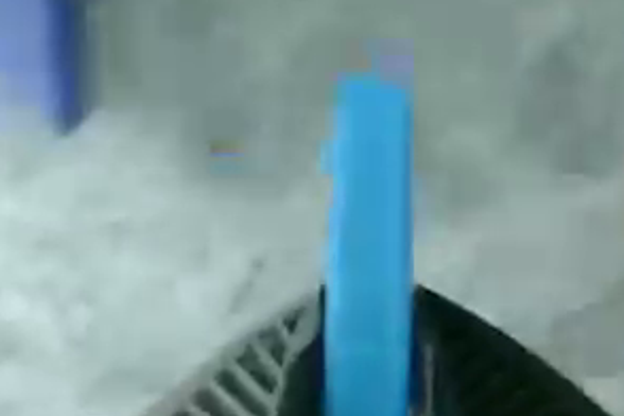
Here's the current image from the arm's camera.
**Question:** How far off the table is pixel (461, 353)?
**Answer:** 28 mm

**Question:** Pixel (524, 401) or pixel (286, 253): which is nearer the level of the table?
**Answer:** pixel (286, 253)

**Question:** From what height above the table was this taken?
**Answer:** 122 mm

